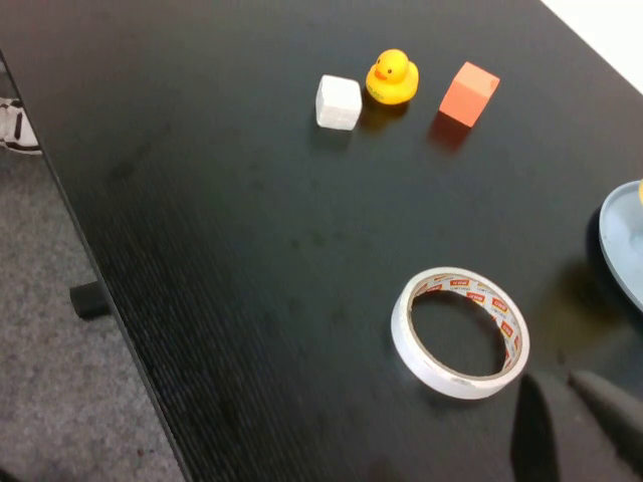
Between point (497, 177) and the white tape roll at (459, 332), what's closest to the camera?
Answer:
the white tape roll at (459, 332)
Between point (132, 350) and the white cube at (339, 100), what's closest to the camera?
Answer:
point (132, 350)
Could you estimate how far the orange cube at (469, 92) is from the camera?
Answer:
about 511mm
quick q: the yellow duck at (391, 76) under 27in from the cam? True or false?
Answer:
true
